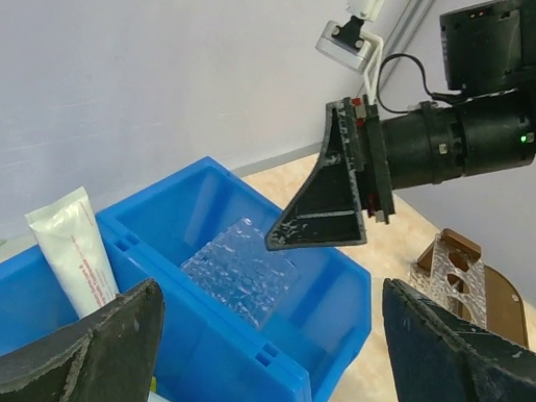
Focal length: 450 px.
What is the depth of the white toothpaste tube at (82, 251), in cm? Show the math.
Actual size ≈ 4.0 cm
Edges: (51, 267), (102, 242)
Size in the image = √((102 - 51)² + (267 - 242)²) = 57 px
Distance = focal length × actual size / size in the image = 450 × 4.0 / 57 = 31.6 cm
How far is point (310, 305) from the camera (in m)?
0.47
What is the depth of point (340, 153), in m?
0.31
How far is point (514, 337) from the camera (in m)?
0.59
